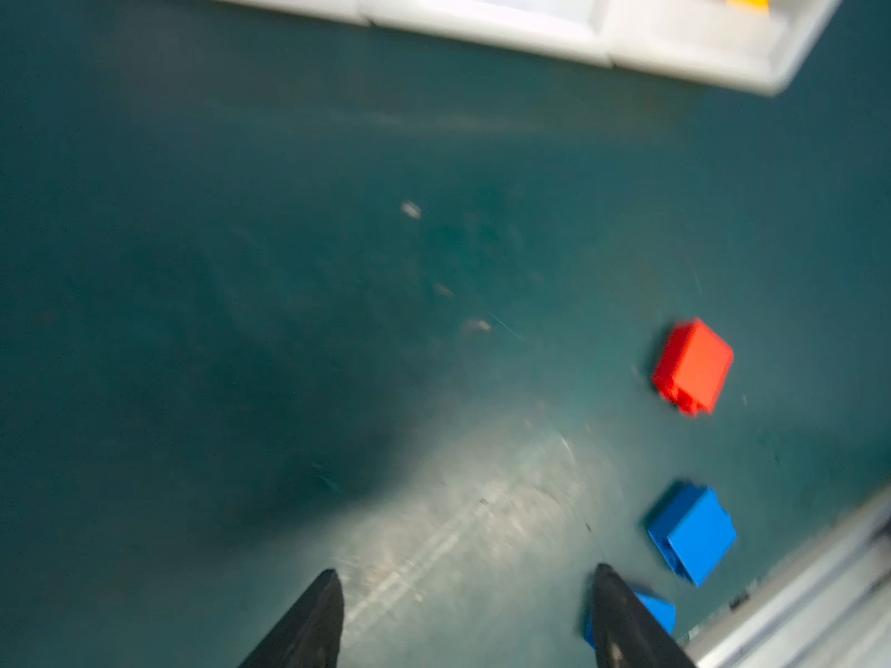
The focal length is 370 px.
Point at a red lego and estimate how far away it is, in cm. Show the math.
Pixel: (692, 368)
Edge pixels: (677, 406), (708, 327)
Apparent size = √((708 - 677)² + (406 - 327)²) = 85 px
True size ≈ 4.5 cm
Depth = focal length × true size / apparent size = 370 × 4.5 / 85 = 19.6 cm
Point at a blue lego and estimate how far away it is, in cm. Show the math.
Pixel: (692, 531)
Edge pixels: (665, 562), (717, 494)
Apparent size = √((717 - 665)² + (562 - 494)²) = 86 px
True size ≈ 4.5 cm
Depth = focal length × true size / apparent size = 370 × 4.5 / 86 = 19.4 cm
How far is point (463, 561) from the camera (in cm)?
17.8
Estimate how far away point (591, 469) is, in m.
0.201
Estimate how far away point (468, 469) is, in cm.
18.1
